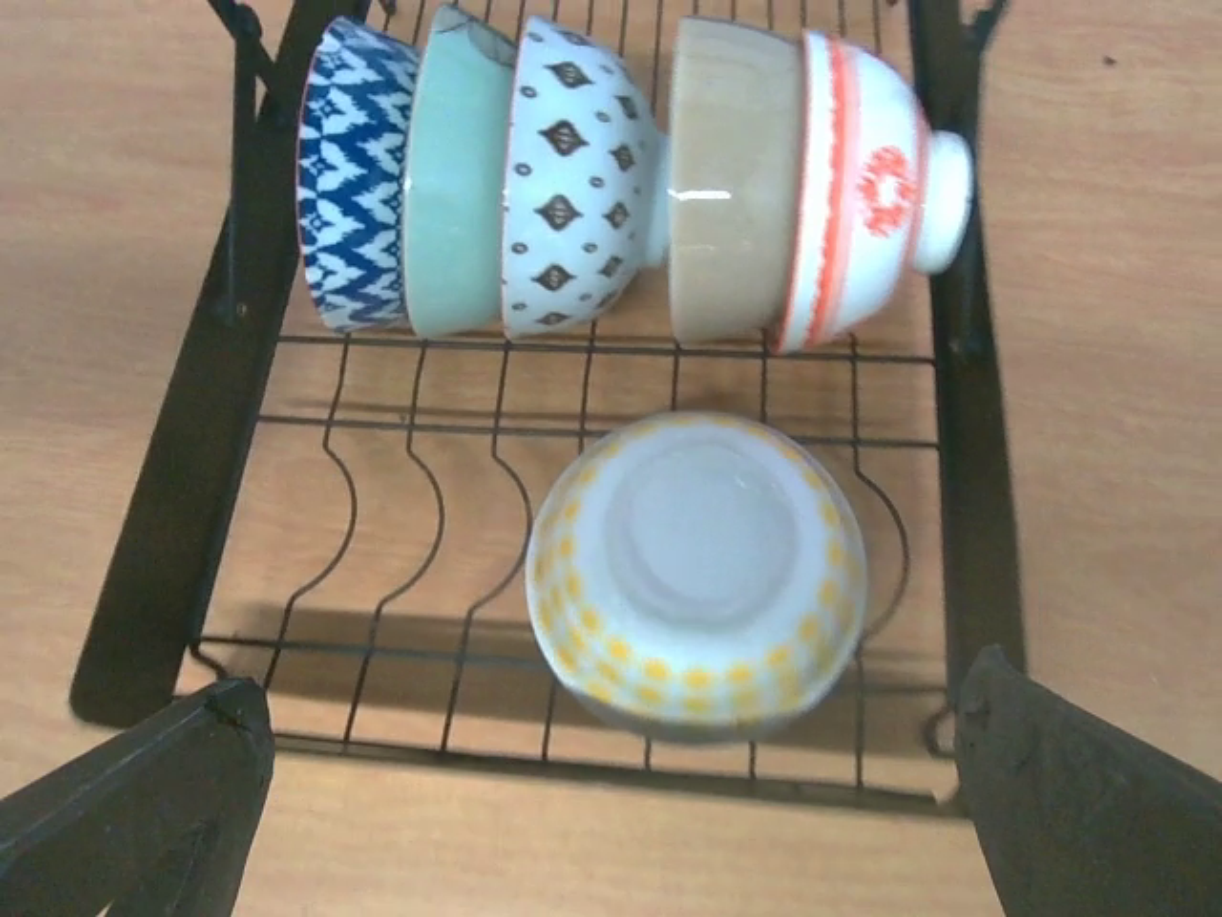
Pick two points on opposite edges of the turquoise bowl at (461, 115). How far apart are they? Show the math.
Actual span: about 3.0 cm
Opposite edges: (406, 169), (504, 175)
Span in pixels = sqrt((504 - 406)^2 + (175 - 169)^2) = 98 px
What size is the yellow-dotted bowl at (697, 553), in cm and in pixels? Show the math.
Actual span: about 11.2 cm
Opposite edges: (527, 576), (865, 576)
Span in pixels = 865 - 527 = 338 px
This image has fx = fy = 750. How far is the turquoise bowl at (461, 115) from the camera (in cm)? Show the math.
Distance from the camera = focal length * actual span / span in pixels = 750 * 3.0 / 98 = 23.0 cm
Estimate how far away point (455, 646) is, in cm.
29.7
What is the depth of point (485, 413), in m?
0.33
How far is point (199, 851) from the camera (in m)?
0.08
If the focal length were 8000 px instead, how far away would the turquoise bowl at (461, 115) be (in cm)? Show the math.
Distance from the camera = focal length * actual span / span in pixels = 8000 * 3.0 / 98 = 244.9 cm
